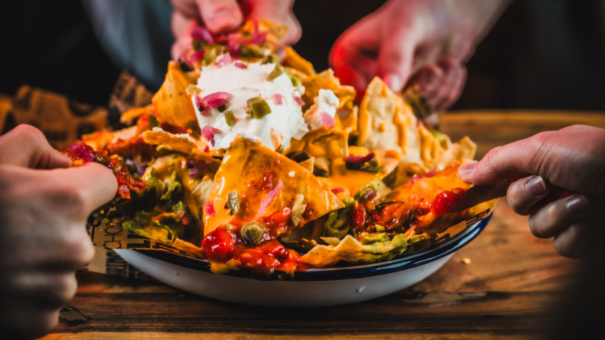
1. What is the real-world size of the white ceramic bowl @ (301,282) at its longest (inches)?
8.6 inches.
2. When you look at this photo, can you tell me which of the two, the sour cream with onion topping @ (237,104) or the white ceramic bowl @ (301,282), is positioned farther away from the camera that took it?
The sour cream with onion topping.
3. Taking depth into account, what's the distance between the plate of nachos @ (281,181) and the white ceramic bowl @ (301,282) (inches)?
2.5 inches.
